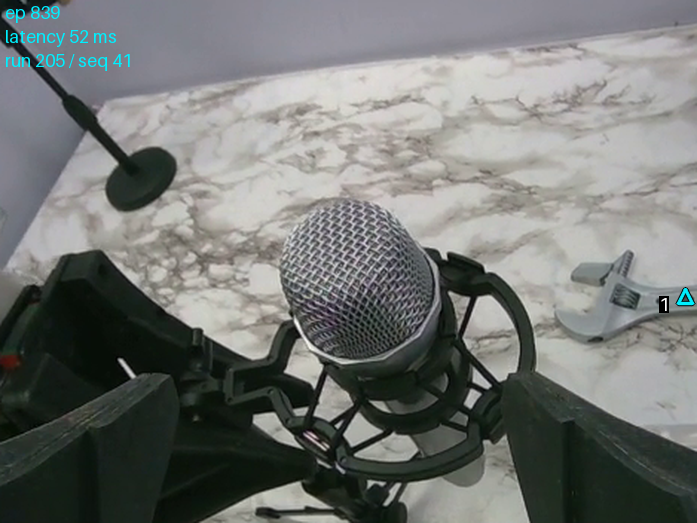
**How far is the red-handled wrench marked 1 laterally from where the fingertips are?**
right: 10.9 inches

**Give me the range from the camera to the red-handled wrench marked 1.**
about 19.0 inches

